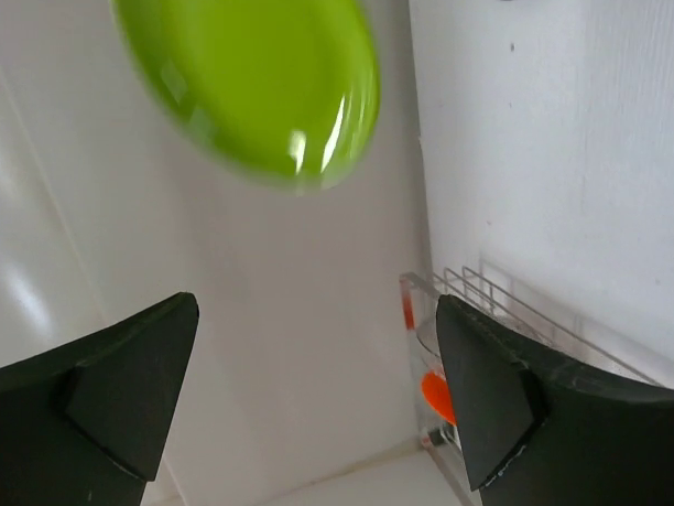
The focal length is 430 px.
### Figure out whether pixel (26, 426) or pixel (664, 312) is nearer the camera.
pixel (26, 426)

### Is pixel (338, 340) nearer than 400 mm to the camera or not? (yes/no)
No.

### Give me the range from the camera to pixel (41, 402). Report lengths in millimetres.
71

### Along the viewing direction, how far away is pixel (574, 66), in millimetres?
367

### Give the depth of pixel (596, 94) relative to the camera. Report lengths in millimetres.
354

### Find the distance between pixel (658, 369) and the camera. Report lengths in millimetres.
364

